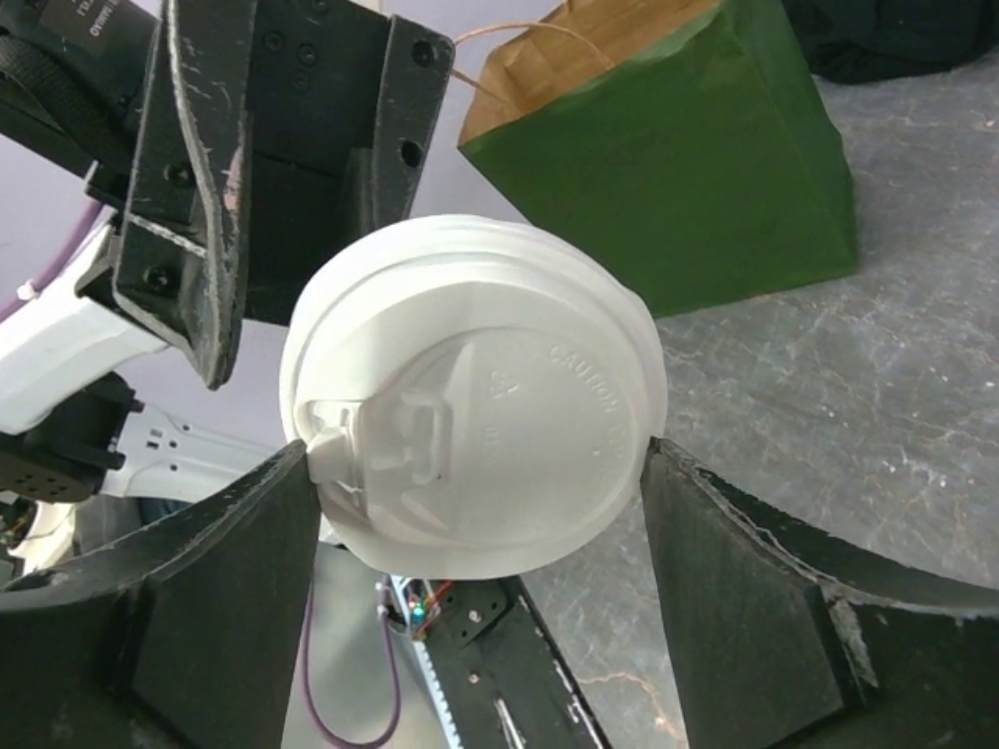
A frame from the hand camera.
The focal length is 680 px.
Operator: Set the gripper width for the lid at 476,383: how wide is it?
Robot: 8.2 cm wide.
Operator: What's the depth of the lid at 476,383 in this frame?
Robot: Close to 13.6 cm.
